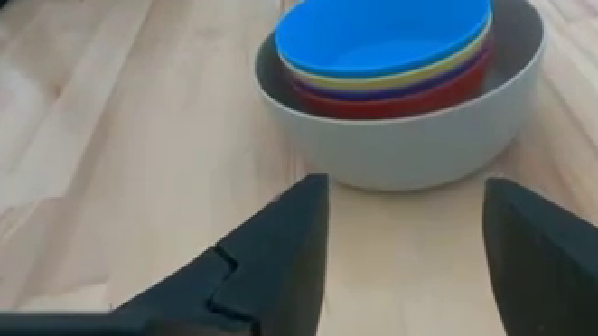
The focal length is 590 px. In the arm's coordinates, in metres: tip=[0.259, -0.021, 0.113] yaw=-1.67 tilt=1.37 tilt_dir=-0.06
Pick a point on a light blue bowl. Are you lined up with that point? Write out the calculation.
Light blue bowl: at (389, 22)
Going straight down, the gripper lands: below the picture
Error right in the picture ≈ -0.009 m
Error up in the picture ≈ 0.256 m
Picture right, in the arm's axes = (cos(yaw), sin(yaw)) = (cos(-1.67), sin(-1.67)) = (-0.099, -0.995)
Picture up, in the arm's axes = (-sin(yaw), cos(yaw)) = (0.995, -0.099)
Move = error right × picture right + error up × picture up = -0.009 × (-0.099, -0.995) + 0.256 × (0.995, -0.099) = (0.256, -0.016) m
Goal = tip + move = (0.259, -0.021) + (0.256, -0.016) = (0.515, -0.037) m
Distance to move = √(0.256² + (-0.016)²) = 0.256 m
Lined up (within 0.02 m)? 0.256 ≥ 0.02, so no
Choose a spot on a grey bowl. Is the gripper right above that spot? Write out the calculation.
Grey bowl: at (403, 130)
Going straight down, the gripper lands: below the picture
Error right in the picture ≈ -0.007 m
Error up in the picture ≈ 0.129 m
Picture right, in the arm's axes = (cos(yaw), sin(yaw)) = (cos(-1.67), sin(-1.67)) = (-0.099, -0.995)
Picture up, in the arm's axes = (-sin(yaw), cos(yaw)) = (0.995, -0.099)
Move = error right × picture right + error up × picture up = -0.007 × (-0.099, -0.995) + 0.129 × (0.995, -0.099) = (0.129, -0.006) m
Goal = tip + move = (0.259, -0.021) + (0.129, -0.006) = (0.388, -0.027) m
Distance to move = √(0.129² + (-0.006)²) = 0.129 m
Lined up (within 0.02 m)? 0.129 ≥ 0.02, so no
